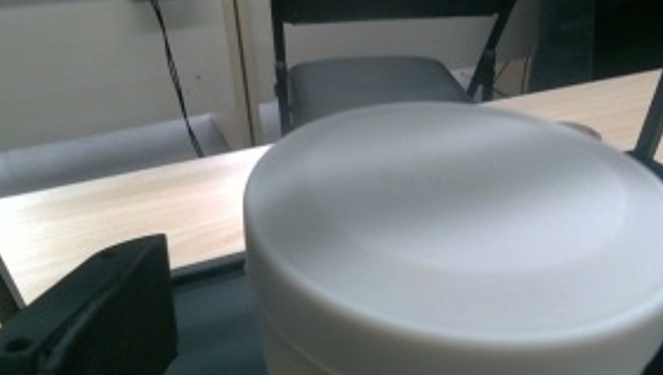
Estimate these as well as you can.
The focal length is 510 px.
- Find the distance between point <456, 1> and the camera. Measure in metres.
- Maybe 0.985 metres.
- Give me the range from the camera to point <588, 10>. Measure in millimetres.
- 1388 millimetres.
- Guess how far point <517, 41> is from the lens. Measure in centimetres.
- Depth: 166.2 centimetres.
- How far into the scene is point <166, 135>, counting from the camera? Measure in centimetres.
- Depth: 146.8 centimetres.
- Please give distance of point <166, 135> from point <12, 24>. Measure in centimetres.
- Around 43.4 centimetres, point to point.
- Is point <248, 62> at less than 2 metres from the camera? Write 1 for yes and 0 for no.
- 1
